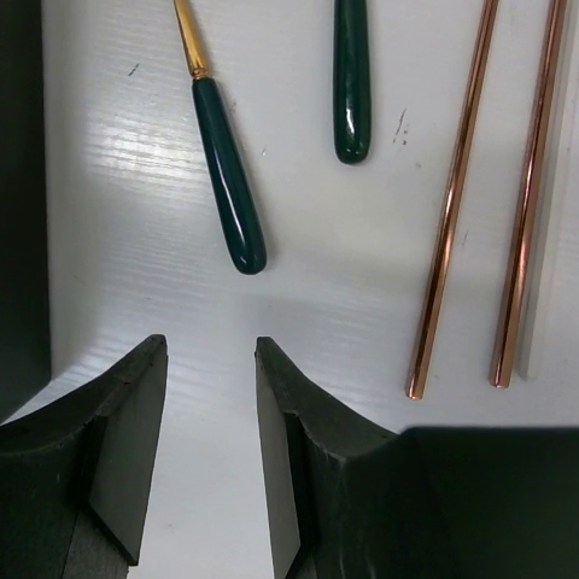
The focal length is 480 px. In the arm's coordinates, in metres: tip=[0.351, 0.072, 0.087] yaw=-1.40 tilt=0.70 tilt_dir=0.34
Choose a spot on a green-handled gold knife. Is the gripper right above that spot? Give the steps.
Green-handled gold knife: at (243, 229)
Spot straight below the gripper: (238, 299)
Error right in the picture ≈ 0.004 m
Error up in the picture ≈ 0.033 m
Picture right, in the arm's axes = (cos(yaw), sin(yaw)) = (cos(-1.40), sin(-1.40)) = (0.170, -0.985)
Picture up, in the arm's axes = (-sin(yaw), cos(yaw)) = (0.985, 0.170)
Move = error right · picture right + error up · picture up = 0.004 · (0.170, -0.985) + 0.033 · (0.985, 0.170) = (0.033, 0.002) m
Goal = tip + move = (0.351, 0.072) + (0.033, 0.002) = (0.384, 0.074) m
Length of the move = √(0.033² + 0.002²) = 0.033 m
Lined up (within 0.02 m)? 0.033 ≥ 0.02, so no
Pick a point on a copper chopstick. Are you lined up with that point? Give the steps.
Copper chopstick: at (510, 314)
Spot straight below the gripper: (238, 299)
Error right in the picture ≈ 0.119 m
Error up in the picture ≈ -0.001 m
Picture right, in the arm's axes = (cos(yaw), sin(yaw)) = (cos(-1.40), sin(-1.40)) = (0.170, -0.985)
Picture up, in the arm's axes = (-sin(yaw), cos(yaw)) = (0.985, 0.170)
Move = error right · picture right + error up · picture up = 0.119 · (0.170, -0.985) + (-0.001) · (0.985, 0.170) = (0.019, -0.117) m
Goal = tip + move = (0.351, 0.072) + (0.019, -0.117) = (0.370, -0.045) m
Length of the move = √(0.019² + (-0.117)²) = 0.119 m
Lined up (within 0.02 m)? 0.119 ≥ 0.02, so no
